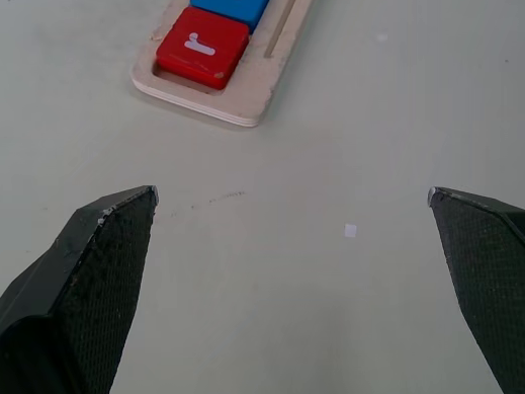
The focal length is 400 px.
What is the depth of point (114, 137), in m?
0.160
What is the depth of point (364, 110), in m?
0.170
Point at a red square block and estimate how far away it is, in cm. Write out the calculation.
Location: (204, 45)
Endpoints: (168, 34), (239, 59)
Size in the image = √((239 − 168)² + (59 − 34)²) = 75 px
Real size ≈ 3.3 cm
Depth = focal length × real size / size in the image = 400 × 3.3 / 75 = 17.6 cm
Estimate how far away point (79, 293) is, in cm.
6.3
